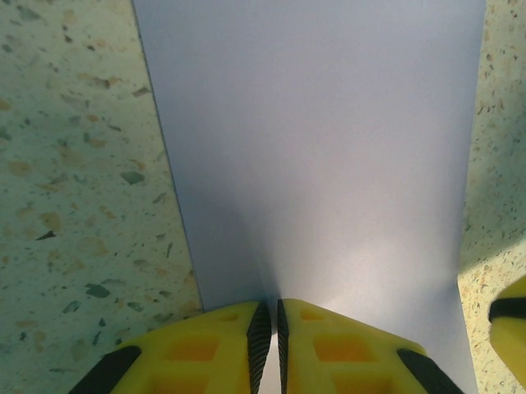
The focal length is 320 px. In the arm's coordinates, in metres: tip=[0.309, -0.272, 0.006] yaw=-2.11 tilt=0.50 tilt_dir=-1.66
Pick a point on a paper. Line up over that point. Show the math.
Paper: at (320, 139)
Spot straight below the gripper: (267, 313)
Error right in the image ~ 0.015 m
Error up in the image ~ 0.050 m
Image right, in the arm's axes = (cos(yaw), sin(yaw)) = (cos(-2.11), sin(-2.11)) = (-0.513, -0.858)
Image up, in the arm's axes = (-sin(yaw), cos(yaw)) = (0.858, -0.513)
Move = error right * image right + error up * image up = 0.015 * (-0.513, -0.858) + 0.050 * (0.858, -0.513) = (0.035, -0.039) m
Target = tip + move = (0.309, -0.272) + (0.035, -0.039) = (0.344, -0.311) m
Distance to move = sqrt(0.035**2 + (-0.039)**2) = 0.052 m
Lined up to begin with (within 0.02 m)? 0.052 >= 0.02, so no
